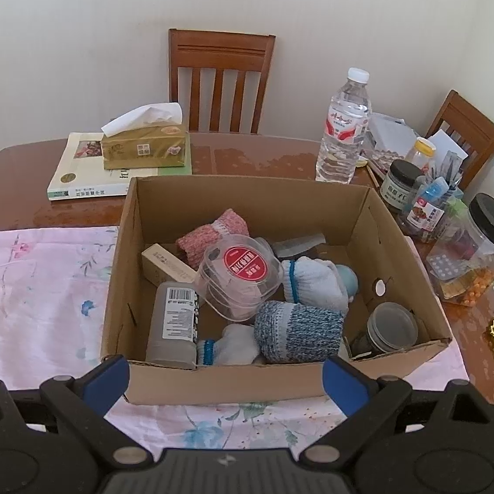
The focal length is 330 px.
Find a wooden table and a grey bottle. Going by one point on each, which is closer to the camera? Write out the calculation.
Wooden table: pixel (256, 156), depth ~ 58.0 cm
Grey bottle: pixel (173, 325), depth ~ 27.2 cm
Comparison: 27.2 < 58.0
Closer to the camera: grey bottle
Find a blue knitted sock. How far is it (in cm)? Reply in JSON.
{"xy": [300, 331], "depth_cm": 26.7}
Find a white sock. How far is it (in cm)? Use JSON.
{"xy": [318, 283], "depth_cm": 31.9}
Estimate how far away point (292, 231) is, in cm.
41.1
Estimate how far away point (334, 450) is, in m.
0.061
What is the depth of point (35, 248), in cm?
38.4
